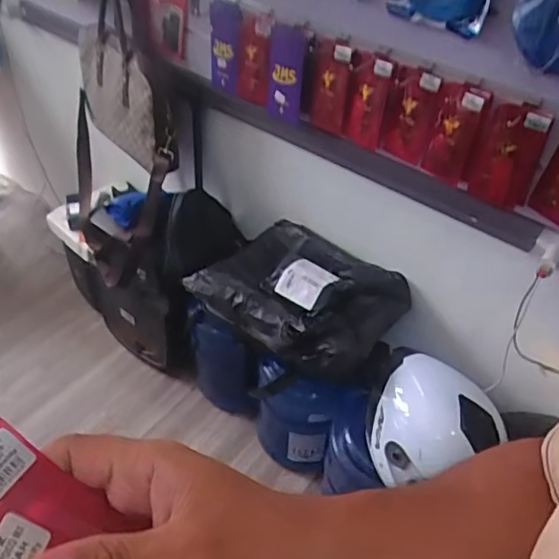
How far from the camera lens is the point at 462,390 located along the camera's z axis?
1.047 meters

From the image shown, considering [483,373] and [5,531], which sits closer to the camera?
[5,531]

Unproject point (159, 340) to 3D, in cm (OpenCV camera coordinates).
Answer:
(-34.1, 17.3, 154.4)

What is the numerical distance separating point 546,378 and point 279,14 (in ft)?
2.796

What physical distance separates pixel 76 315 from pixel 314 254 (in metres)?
0.876

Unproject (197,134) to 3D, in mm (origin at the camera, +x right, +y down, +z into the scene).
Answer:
(-190, -336, 1268)

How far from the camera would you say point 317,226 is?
1.308 metres

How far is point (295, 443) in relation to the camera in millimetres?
1407

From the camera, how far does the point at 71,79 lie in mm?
1454

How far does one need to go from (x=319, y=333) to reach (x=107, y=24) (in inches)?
30.29

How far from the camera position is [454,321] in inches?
47.95

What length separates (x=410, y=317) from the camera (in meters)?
1.236

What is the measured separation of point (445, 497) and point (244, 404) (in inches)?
48.52

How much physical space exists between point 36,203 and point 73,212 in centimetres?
52.4

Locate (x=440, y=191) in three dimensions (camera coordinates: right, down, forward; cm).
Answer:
(30.0, -16.5, 101.4)

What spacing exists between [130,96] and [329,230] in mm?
536

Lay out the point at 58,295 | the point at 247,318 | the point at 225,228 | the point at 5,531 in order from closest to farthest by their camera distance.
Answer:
the point at 5,531 → the point at 247,318 → the point at 225,228 → the point at 58,295

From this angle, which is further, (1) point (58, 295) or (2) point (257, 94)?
(1) point (58, 295)

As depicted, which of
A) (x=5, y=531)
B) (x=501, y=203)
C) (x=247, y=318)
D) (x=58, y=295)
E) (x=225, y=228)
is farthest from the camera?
(x=58, y=295)

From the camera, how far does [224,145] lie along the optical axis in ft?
4.145

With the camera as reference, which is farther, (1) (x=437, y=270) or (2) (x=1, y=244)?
(2) (x=1, y=244)

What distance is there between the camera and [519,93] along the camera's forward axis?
0.840 m

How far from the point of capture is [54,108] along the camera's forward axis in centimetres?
154.0
